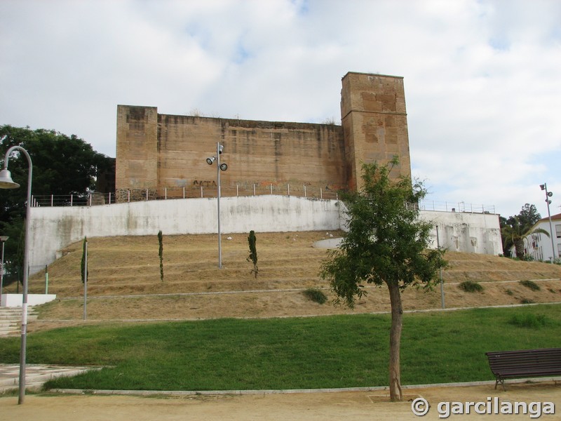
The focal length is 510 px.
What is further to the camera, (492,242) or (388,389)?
(492,242)

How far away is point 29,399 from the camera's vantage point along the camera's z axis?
9047 millimetres

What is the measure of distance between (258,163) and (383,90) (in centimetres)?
1175

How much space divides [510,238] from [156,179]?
26695 mm

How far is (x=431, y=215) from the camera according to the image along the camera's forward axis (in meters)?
32.7

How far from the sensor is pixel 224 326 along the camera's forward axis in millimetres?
14266

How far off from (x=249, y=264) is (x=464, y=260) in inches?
450

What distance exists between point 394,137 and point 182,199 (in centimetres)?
1817

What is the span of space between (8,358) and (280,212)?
20613 millimetres

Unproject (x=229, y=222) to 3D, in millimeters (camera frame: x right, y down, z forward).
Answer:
(-3112, 751, 31078)

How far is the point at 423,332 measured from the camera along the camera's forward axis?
13312 mm

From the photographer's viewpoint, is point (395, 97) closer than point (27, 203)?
No

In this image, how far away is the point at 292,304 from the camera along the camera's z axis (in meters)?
17.9

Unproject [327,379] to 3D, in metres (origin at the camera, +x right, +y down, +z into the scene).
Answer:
(0.94, 3.42, 10.27)

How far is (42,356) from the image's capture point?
1243 centimetres

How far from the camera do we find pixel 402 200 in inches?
396

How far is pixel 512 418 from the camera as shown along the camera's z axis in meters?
7.23

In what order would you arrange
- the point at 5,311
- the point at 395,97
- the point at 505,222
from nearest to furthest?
1. the point at 5,311
2. the point at 395,97
3. the point at 505,222

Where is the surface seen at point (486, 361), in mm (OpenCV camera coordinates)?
(4557, 3346, 11242)

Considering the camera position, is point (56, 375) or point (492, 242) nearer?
point (56, 375)

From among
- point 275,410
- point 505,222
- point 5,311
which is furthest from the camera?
point 505,222

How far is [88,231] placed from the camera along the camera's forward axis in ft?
94.7

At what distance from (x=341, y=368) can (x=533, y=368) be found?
3.72m
